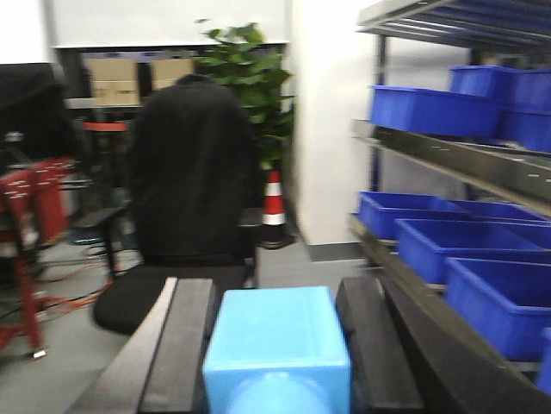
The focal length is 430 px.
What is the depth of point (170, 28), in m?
2.916
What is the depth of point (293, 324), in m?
0.093
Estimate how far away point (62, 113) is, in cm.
187.2
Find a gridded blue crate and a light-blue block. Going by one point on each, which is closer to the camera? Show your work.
Gridded blue crate: pixel (502, 297), depth ≈ 115.4 cm
Light-blue block: pixel (276, 360), depth ≈ 8.2 cm
Comparison: 8.2 < 115.4
Closer to the camera: light-blue block
